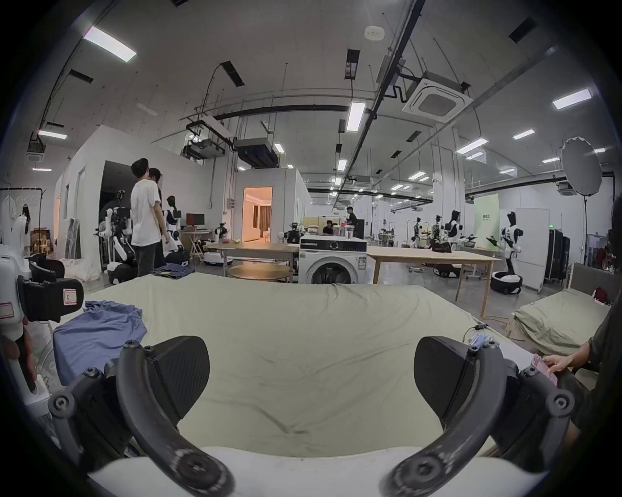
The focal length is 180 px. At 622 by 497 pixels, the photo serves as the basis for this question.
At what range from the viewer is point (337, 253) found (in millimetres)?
1549

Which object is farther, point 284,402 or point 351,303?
point 351,303

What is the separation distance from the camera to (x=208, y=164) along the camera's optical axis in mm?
5583

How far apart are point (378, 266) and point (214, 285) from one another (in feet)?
4.355

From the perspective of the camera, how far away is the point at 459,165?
16.056 ft

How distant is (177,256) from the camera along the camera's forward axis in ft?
10.306

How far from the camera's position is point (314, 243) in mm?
1560

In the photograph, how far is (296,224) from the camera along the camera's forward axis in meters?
3.067

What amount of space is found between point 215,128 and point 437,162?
730.3cm

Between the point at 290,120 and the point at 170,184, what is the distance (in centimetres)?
490.8

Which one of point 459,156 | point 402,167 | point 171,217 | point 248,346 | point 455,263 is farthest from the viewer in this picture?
point 402,167

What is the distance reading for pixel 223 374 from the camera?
35.4cm

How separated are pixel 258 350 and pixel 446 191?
7214 mm

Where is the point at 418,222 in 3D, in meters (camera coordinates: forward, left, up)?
(5.909, -3.888, 0.938)

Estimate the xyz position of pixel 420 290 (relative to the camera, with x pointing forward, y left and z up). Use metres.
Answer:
(1.074, -0.737, -0.278)

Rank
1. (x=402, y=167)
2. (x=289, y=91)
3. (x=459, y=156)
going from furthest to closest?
(x=402, y=167)
(x=459, y=156)
(x=289, y=91)

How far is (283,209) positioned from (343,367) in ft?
20.910

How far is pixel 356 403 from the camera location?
0.301m

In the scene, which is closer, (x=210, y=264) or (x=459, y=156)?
(x=210, y=264)

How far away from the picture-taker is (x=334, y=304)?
2.797 ft

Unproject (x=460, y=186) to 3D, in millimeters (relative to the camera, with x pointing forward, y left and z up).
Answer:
(4988, -5423, 2255)

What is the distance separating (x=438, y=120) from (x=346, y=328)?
13.769 feet
